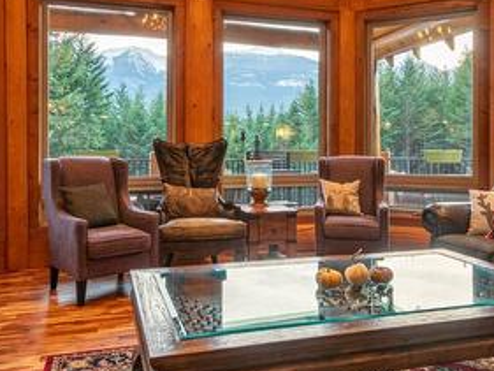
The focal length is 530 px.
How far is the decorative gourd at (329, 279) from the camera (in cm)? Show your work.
Edges: (316, 277), (343, 277)
True size ~ 12.0 cm
Size in the image = 343 - 316 = 27 px
Distance from the camera = focal length * true size / size in the image = 530 * 12.0 / 27 = 235.6 cm
